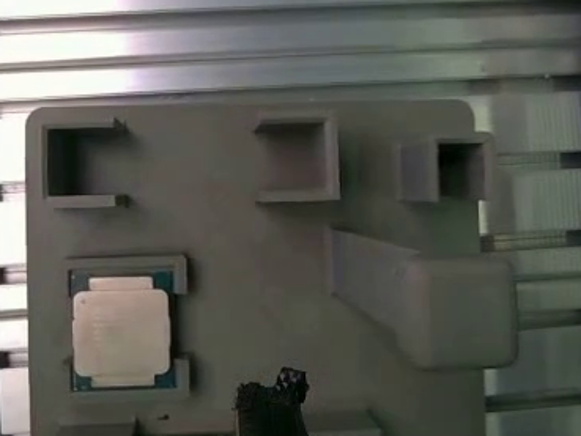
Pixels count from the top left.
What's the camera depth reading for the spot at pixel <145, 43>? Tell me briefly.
Roughly 0.296 meters.

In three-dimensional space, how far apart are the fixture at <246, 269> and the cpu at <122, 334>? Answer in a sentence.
It's about 0.065 meters.

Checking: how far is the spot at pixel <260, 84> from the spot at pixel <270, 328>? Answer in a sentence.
It's about 0.118 meters.

